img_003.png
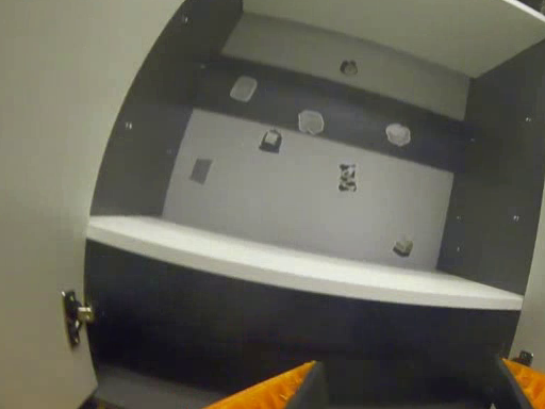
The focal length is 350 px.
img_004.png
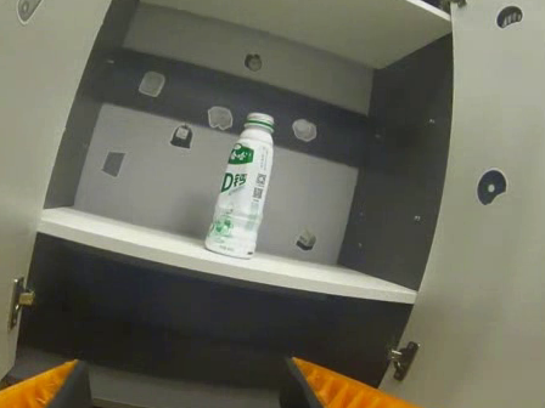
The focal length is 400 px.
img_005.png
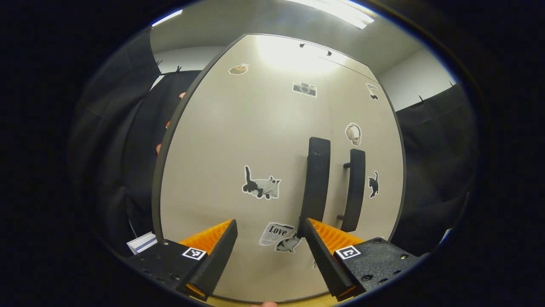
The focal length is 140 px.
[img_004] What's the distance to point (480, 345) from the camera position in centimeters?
35.7
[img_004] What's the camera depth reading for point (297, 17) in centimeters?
59.8
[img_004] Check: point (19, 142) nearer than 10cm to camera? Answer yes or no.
no
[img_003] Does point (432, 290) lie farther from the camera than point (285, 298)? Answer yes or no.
no
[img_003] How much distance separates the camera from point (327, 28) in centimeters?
56.4
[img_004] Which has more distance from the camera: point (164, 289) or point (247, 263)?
point (164, 289)
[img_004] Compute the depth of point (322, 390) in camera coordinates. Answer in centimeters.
12.4
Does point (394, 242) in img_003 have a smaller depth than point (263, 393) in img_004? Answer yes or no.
no
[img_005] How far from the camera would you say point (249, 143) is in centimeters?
17.7
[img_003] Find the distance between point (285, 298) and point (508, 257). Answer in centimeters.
34.4
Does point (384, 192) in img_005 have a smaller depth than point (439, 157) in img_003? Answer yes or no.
yes
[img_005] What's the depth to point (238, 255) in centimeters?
13.7
